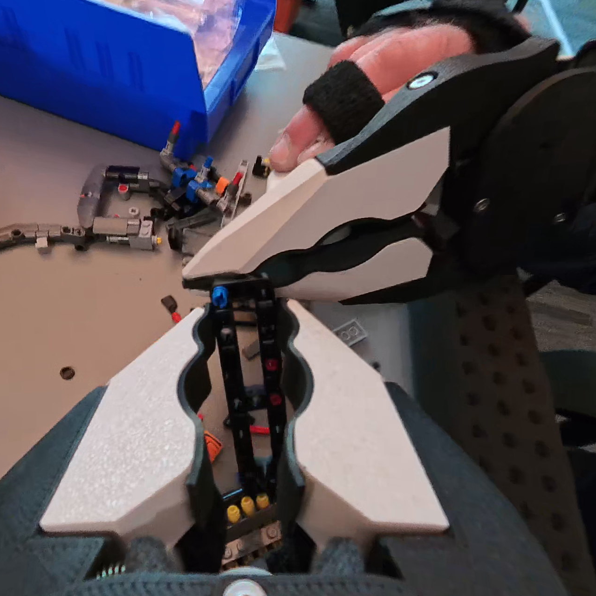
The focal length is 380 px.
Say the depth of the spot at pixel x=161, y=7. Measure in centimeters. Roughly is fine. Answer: It's roughly 34 cm from the lens.
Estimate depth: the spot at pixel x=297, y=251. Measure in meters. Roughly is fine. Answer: Its depth is about 0.14 m.
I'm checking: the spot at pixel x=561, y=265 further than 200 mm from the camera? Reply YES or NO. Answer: YES
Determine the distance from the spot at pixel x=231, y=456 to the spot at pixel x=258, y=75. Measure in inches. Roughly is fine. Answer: I'd say 16 in.
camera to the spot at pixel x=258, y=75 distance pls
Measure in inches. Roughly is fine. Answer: Roughly 17 in.
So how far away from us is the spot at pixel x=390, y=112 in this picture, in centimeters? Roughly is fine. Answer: About 13 cm.
